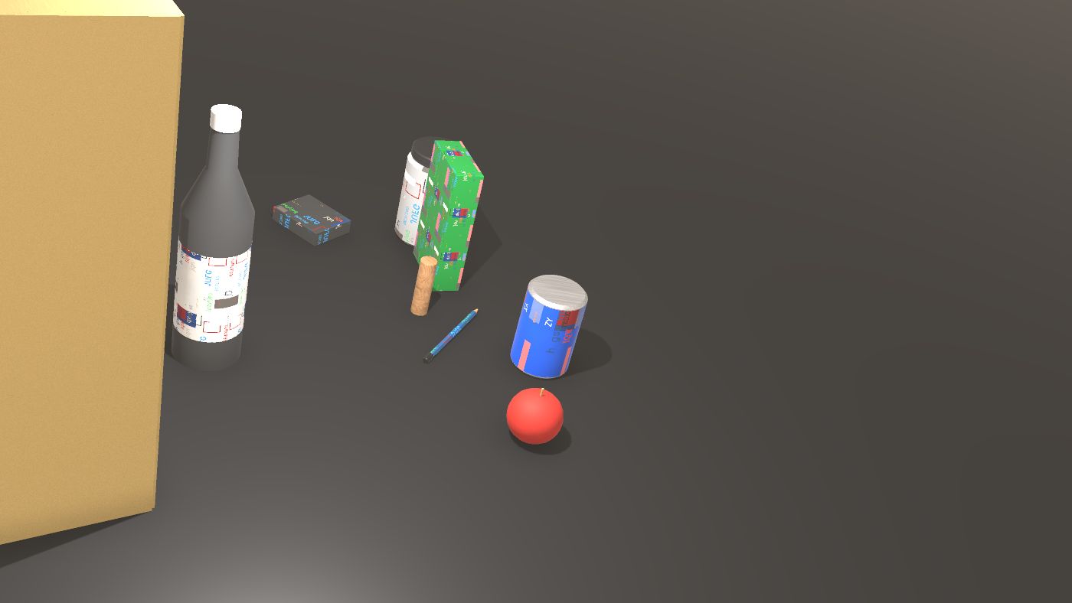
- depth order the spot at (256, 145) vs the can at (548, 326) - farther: the spot at (256, 145)
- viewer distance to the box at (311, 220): 1.55 m
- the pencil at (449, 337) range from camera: 1.42 m
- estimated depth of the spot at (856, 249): 1.90 m
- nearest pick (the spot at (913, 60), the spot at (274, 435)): the spot at (274, 435)
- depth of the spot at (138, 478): 1.05 m
